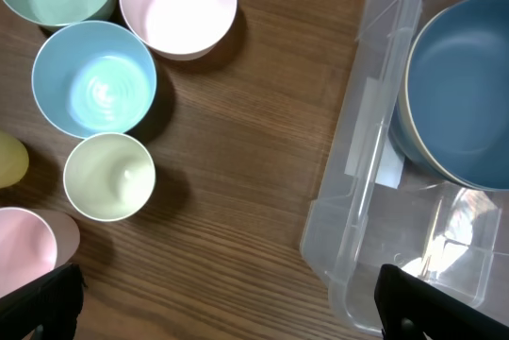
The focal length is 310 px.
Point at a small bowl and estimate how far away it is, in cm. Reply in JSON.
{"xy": [93, 71], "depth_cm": 34.4}
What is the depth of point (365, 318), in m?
0.22
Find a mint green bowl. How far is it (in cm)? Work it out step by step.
Position in the image: (62, 14)
Endpoints: (19, 15), (110, 15)
Apparent size = 110 - 19 = 91 px
True size ≈ 9.2 cm
Distance from the camera = focal length * true size / apparent size = 310 * 9.2 / 91 = 31.3 cm
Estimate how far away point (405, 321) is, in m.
0.08
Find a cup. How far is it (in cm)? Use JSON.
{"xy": [110, 168], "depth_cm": 33.4}
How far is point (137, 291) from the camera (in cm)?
33.8
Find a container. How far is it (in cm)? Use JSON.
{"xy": [448, 230], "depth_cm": 37.5}
